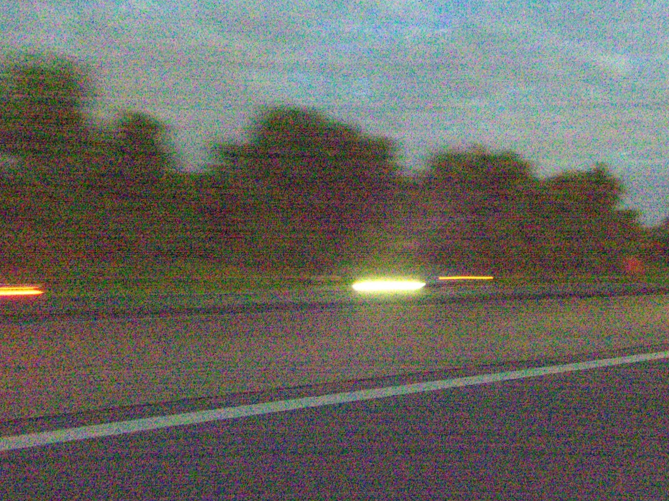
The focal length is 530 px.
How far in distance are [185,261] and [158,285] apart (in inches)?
81.0

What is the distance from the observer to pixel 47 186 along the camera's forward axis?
87.7 ft

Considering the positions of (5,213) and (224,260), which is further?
(224,260)

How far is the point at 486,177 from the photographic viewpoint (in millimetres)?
36631

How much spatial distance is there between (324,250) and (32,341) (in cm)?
2696

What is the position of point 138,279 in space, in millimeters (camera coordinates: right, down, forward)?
(-9334, 1371, 27378)

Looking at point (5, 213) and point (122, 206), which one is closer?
point (5, 213)

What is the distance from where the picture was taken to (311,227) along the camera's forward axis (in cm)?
3536

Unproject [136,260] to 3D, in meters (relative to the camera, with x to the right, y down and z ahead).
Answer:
(-9.77, 0.50, 28.33)

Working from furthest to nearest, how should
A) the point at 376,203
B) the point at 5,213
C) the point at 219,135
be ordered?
the point at 376,203 → the point at 219,135 → the point at 5,213

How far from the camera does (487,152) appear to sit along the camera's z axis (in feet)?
124

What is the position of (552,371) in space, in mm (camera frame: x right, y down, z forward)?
(2707, 1450, 6269)

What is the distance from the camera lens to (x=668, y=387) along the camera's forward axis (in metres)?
5.46

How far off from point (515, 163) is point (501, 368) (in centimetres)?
3297

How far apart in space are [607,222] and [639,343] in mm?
37316

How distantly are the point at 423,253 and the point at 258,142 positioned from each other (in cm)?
1242

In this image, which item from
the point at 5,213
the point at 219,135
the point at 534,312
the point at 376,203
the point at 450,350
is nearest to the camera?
the point at 450,350

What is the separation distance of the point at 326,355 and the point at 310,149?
1033 inches

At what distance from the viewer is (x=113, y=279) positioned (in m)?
27.2

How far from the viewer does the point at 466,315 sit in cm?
684

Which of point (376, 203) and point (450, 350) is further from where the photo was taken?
point (376, 203)

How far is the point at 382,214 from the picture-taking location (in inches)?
1300

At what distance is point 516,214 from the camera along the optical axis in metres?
36.9
